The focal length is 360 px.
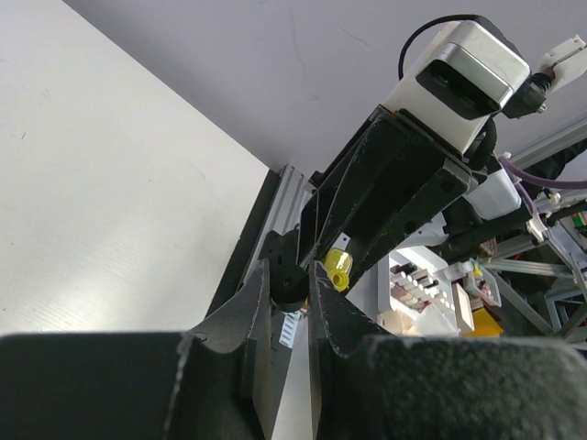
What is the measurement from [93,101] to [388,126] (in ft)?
1.844

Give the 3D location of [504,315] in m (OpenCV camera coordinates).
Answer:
(1.635, 0.703, 2.789)

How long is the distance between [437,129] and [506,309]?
10.589 ft

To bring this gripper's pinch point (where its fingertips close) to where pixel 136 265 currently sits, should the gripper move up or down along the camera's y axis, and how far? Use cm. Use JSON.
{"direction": "down", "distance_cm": 4.0}

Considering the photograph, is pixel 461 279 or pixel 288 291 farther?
pixel 461 279

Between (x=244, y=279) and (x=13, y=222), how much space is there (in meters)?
0.336

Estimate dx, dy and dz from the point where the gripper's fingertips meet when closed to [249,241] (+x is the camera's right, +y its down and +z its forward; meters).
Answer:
(-0.087, 0.013, 0.534)

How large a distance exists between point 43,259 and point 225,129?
19.22 inches

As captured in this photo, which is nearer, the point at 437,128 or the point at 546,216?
the point at 437,128

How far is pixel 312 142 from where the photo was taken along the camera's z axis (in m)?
0.807

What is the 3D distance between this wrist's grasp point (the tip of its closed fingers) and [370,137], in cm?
10.6

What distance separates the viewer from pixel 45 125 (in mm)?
518

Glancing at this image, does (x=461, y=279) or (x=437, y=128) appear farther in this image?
(x=461, y=279)

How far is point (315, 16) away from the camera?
625 mm

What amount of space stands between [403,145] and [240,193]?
538 mm

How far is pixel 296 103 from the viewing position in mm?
746

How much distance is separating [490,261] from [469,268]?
6.274ft

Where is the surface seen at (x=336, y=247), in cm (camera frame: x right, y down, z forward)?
(2.6, 1.4, 23.6)

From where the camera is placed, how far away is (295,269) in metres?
0.130

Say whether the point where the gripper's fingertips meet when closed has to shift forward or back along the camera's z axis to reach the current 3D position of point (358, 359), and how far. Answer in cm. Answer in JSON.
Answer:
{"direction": "back", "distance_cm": 10.6}

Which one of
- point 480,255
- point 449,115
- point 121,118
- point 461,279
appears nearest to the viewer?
point 449,115

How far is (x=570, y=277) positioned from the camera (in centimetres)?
234.8

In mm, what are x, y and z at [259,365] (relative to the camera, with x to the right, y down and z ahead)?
(-8, 29, 74)

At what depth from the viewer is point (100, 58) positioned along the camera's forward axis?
0.637 m

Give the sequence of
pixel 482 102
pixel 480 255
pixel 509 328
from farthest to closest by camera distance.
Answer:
pixel 509 328 → pixel 480 255 → pixel 482 102

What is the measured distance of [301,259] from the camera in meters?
0.247

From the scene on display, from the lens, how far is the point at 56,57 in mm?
579
